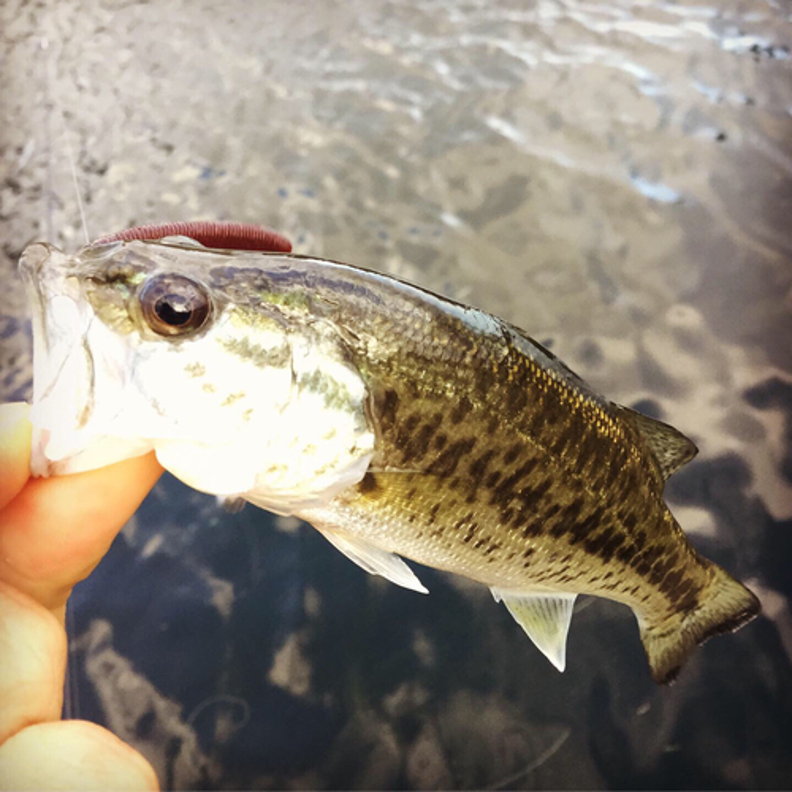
**What depth would a depth sensor at the camera report for the pink soft plastic worm in inches?**
5.7 inches

